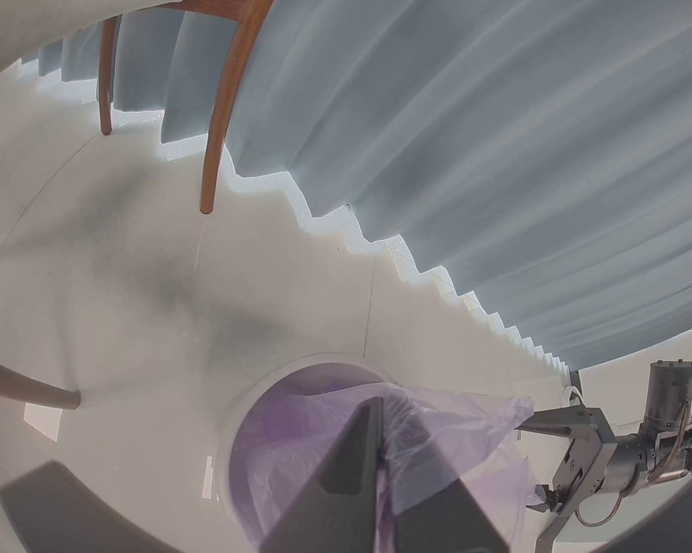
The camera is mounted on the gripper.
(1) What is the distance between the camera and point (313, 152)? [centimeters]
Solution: 51.3 centimeters
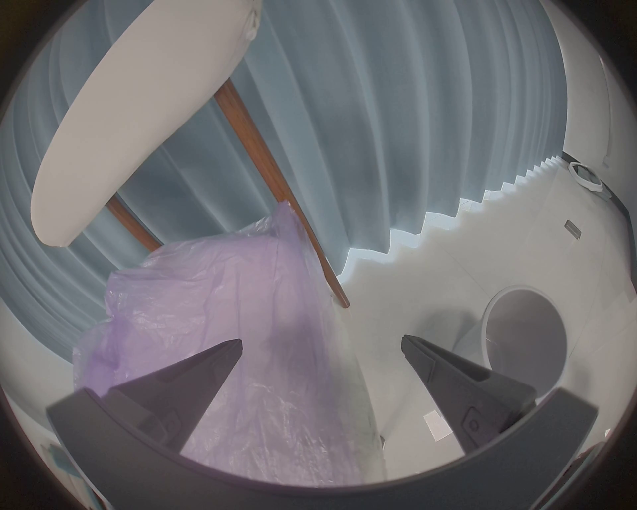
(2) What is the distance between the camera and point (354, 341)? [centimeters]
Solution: 49.2 centimeters
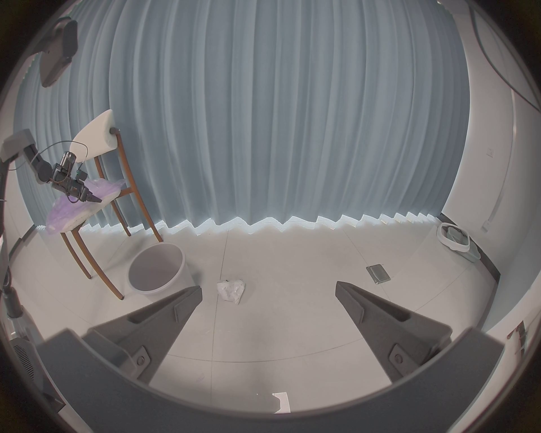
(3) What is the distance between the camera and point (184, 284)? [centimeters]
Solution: 42.0 centimeters
